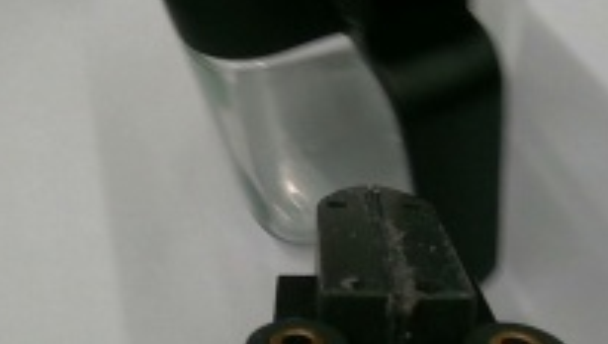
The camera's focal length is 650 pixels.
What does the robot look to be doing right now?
It seems to be moving its gripper up to a container, possibly to pick it up.
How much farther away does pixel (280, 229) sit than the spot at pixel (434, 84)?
7.5 cm
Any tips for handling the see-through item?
Grip it gently by the handle.
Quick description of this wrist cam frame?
A clear container with black parts and a black handle sits on a pale surface, with a dark, scuffed gripper part in the foreground.
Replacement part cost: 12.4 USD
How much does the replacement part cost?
12.4 USD
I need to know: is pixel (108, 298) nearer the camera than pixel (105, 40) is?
yes
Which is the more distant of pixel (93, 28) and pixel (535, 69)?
pixel (93, 28)
